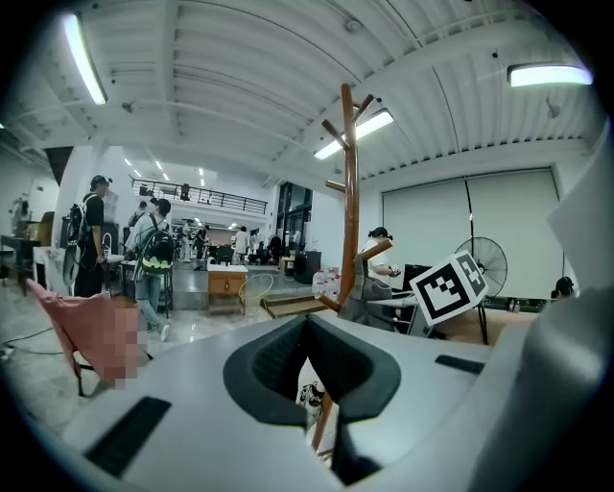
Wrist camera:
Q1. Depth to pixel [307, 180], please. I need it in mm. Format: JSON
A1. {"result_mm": 3605}

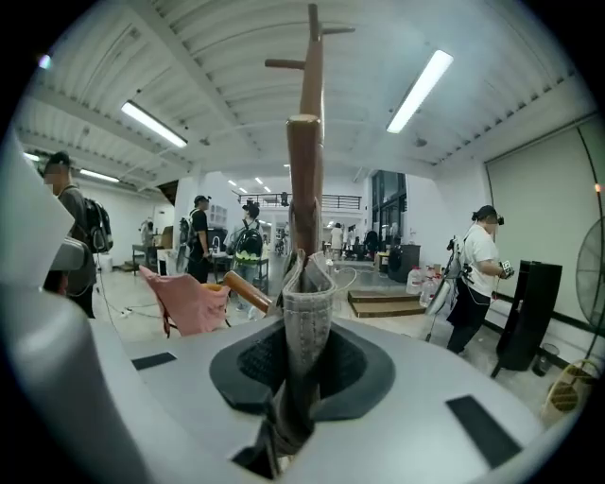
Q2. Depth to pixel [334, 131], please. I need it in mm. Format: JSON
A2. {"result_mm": 2203}

